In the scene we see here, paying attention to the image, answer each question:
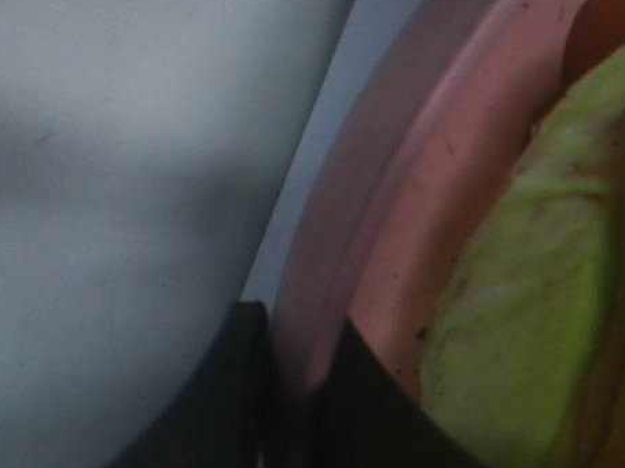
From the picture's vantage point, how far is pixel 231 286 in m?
0.201

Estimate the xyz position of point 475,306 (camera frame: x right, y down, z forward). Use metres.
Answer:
(0.028, 0.012, 0.122)

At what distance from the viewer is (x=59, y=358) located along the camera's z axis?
18.0 centimetres

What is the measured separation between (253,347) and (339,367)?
0.043 feet

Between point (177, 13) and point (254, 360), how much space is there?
102 millimetres

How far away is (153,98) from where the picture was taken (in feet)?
0.552

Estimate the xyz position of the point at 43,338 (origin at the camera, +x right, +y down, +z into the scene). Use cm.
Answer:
(-6.8, 2.6, 17.5)

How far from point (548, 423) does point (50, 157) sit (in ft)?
0.393

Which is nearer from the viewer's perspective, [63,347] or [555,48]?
[555,48]

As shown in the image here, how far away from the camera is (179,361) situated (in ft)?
0.656

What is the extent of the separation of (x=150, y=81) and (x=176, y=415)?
0.347 ft

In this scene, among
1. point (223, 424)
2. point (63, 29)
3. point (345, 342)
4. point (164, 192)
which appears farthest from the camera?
point (164, 192)

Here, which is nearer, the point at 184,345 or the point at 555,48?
the point at 555,48

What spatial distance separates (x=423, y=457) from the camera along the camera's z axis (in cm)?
7.5

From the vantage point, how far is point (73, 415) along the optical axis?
0.614 feet

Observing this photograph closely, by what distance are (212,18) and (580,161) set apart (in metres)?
0.097

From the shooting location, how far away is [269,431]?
0.104m

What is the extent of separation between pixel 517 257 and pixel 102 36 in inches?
4.12

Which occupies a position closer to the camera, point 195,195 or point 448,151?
point 448,151

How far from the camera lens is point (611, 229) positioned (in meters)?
0.117

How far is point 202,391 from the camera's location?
8.7 centimetres

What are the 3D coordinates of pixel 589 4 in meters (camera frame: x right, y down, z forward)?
(0.045, -0.037, 0.112)

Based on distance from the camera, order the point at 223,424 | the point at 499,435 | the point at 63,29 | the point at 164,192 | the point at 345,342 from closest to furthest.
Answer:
the point at 223,424
the point at 345,342
the point at 499,435
the point at 63,29
the point at 164,192
